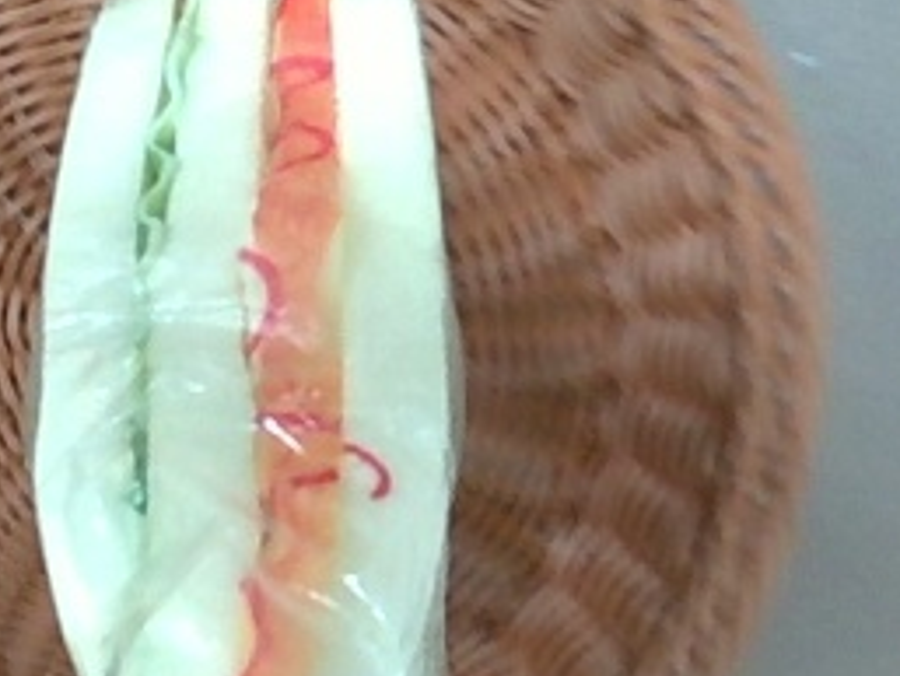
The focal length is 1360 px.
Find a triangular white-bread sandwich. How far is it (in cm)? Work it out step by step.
Pixel: (246, 313)
Endpoints: (33, 450), (453, 450)
Apparent size = 453 - 33 = 420 px
Physical size ≈ 4.9 cm
Distance = focal length * physical size / apparent size = 1360 * 4.9 / 420 = 15.9 cm
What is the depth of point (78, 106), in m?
0.187
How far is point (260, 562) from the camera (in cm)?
14.5
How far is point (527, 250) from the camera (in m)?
0.318
